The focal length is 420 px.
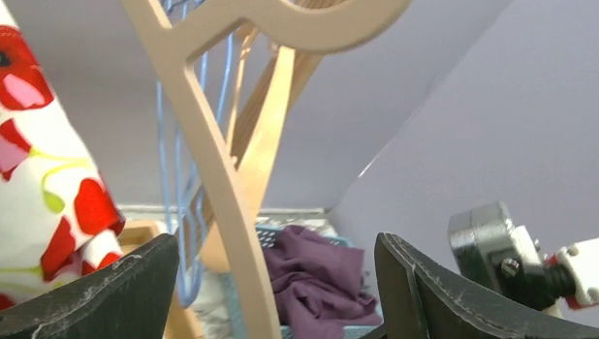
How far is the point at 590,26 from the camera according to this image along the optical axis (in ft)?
2.313

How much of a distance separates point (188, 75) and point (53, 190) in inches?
4.08

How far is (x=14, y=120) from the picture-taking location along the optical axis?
0.227m

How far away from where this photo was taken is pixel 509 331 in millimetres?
63

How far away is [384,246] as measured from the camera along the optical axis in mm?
131

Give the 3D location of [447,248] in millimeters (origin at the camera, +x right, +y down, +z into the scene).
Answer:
(309, 166, 871)

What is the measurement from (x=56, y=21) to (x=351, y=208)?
775 millimetres

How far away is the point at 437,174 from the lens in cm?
90.4

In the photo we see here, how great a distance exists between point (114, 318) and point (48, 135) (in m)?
0.180

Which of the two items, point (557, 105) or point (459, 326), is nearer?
point (459, 326)

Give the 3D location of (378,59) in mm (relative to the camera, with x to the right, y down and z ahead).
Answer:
(143, -199, 772)

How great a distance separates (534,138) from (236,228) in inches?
28.88

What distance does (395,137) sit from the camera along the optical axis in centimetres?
99.5

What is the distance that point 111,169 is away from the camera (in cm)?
69.9

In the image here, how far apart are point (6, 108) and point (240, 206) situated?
14.8 cm

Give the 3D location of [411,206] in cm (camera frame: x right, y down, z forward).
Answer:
(25.3, 8.5, 94.6)

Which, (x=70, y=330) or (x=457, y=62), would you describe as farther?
(x=457, y=62)

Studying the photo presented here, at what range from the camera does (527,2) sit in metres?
0.787

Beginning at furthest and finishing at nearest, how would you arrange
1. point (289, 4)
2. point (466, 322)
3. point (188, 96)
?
1. point (188, 96)
2. point (289, 4)
3. point (466, 322)

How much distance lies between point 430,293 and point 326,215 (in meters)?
1.065

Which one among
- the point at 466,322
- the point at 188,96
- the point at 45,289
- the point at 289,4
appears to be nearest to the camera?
the point at 466,322

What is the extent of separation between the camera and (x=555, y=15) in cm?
74.8
